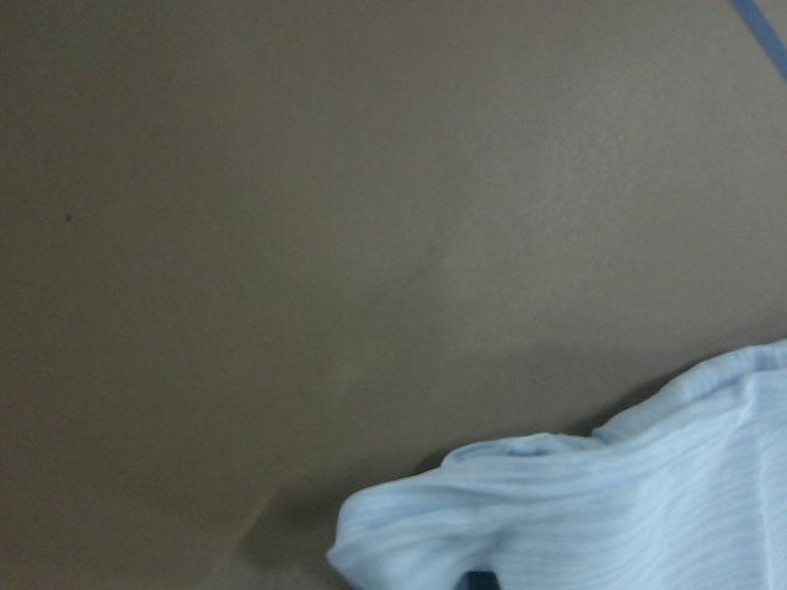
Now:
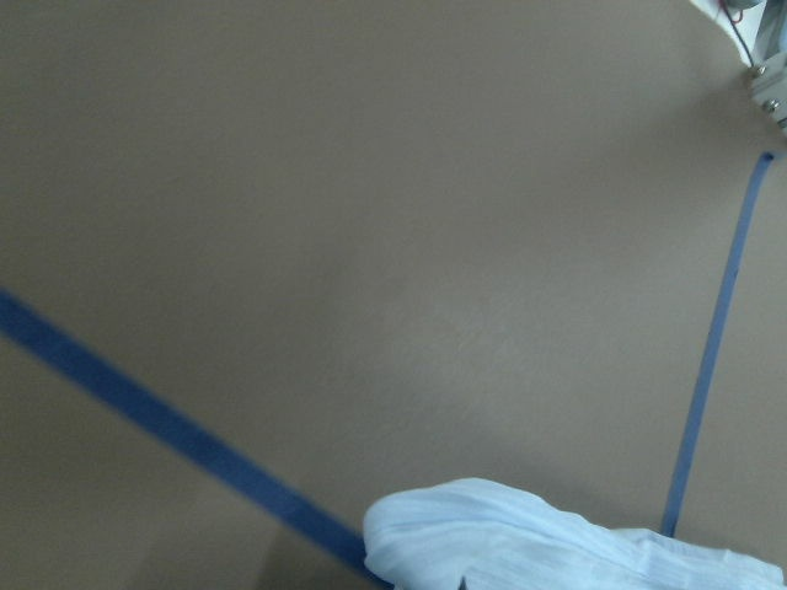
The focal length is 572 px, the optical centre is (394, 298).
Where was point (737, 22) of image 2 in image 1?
out of view
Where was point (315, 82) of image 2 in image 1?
out of view
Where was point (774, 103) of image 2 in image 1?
out of view
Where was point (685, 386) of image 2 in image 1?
out of view
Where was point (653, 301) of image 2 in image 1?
out of view
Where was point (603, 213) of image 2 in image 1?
out of view
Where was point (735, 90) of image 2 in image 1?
out of view
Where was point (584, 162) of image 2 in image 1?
out of view
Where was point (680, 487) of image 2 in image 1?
out of view
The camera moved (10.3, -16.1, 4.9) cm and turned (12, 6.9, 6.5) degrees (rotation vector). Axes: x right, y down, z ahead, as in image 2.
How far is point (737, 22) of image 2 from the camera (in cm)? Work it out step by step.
Match in image 1: out of view, so can't triangulate
Depth ≈ 64.2 cm
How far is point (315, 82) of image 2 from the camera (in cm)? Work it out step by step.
Match in image 1: out of view, so can't triangulate
Depth ≈ 23.8 cm
